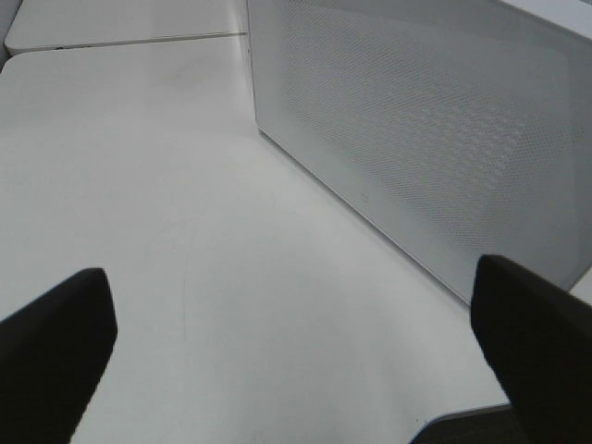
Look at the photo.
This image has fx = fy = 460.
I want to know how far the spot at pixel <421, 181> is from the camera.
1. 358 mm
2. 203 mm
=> 1
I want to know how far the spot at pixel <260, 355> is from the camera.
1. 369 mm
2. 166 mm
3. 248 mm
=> 1
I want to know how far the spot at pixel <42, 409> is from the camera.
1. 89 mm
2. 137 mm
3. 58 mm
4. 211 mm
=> 1
